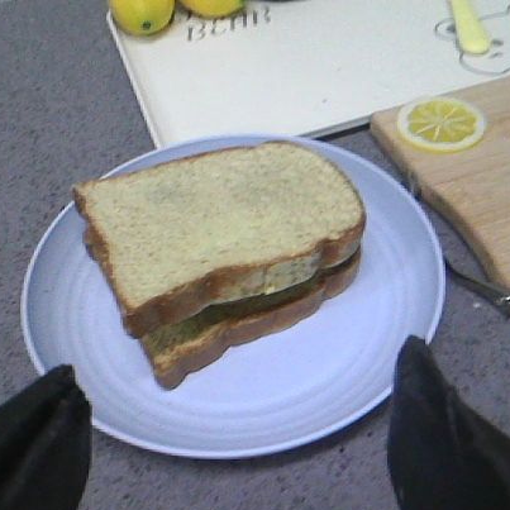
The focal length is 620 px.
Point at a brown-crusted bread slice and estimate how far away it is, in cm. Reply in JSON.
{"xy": [192, 233], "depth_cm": 30.9}
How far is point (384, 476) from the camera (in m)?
0.286
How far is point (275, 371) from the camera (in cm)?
32.4
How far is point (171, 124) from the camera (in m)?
0.468
